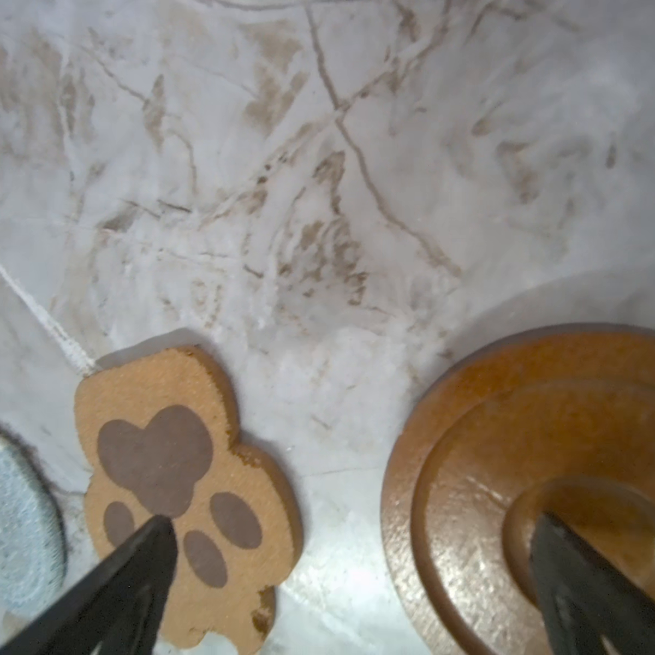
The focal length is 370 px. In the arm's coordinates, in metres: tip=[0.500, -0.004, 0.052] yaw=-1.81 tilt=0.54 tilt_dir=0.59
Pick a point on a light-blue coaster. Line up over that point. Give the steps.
Light-blue coaster: pixel (3, 517)
Spot straight below the gripper: (375, 495)
Gap right in the picture: about -0.223 m
Gap up in the picture: about -0.063 m
Picture right, in the arm's axes = (cos(yaw), sin(yaw)) = (cos(-1.81), sin(-1.81)) = (-0.237, -0.972)
Picture up, in the arm's axes = (-sin(yaw), cos(yaw)) = (0.972, -0.237)
Move = gap right * picture right + gap up * picture up = -0.223 * (-0.237, -0.972) + (-0.063) * (0.972, -0.237) = (-0.008, 0.232) m
Goal = tip + move = (0.500, -0.004) + (-0.008, 0.232) = (0.492, 0.228) m
Distance to move = sqrt((-0.008)^2 + 0.232^2) = 0.232 m
Already lined up (within 0.02 m)? 0.232 >= 0.02, so no
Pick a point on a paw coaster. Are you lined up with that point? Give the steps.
Paw coaster: pixel (155, 410)
Spot straight below the gripper: (375, 495)
Gap right in the picture: about -0.095 m
Gap up in the picture: about 0.012 m
Picture right, in the arm's axes = (cos(yaw), sin(yaw)) = (cos(-1.81), sin(-1.81)) = (-0.237, -0.972)
Picture up, in the arm's axes = (-sin(yaw), cos(yaw)) = (0.972, -0.237)
Move = gap right * picture right + gap up * picture up = -0.095 * (-0.237, -0.972) + 0.012 * (0.972, -0.237) = (0.034, 0.089) m
Goal = tip + move = (0.500, -0.004) + (0.034, 0.089) = (0.534, 0.085) m
Distance to move = sqrt(0.034^2 + 0.089^2) = 0.095 m
Lined up (within 0.02 m)? 0.095 >= 0.02, so no
